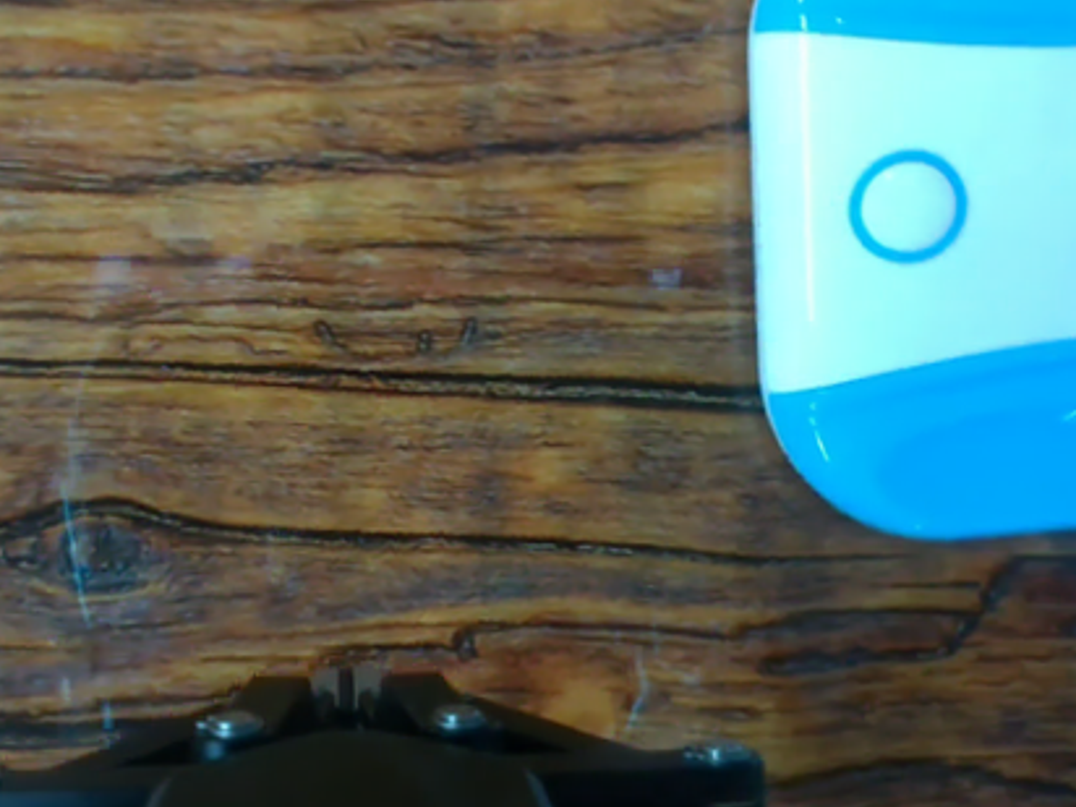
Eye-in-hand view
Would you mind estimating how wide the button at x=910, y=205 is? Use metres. The real width of the button at x=910, y=205 is roughly 0.026 metres.
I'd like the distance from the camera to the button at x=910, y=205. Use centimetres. The depth of the button at x=910, y=205 is 27.9 centimetres.
